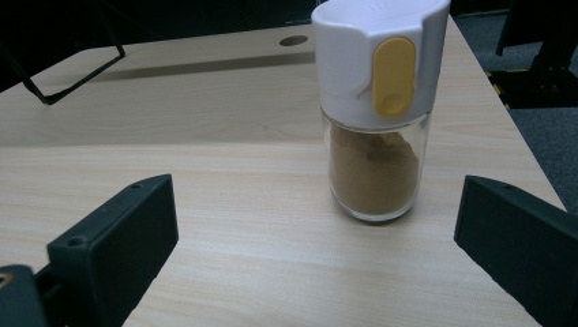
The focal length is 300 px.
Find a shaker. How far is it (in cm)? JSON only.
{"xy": [379, 37], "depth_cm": 9.3}
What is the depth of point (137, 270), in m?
0.070
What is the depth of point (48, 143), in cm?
33.1
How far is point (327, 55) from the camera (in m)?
0.114
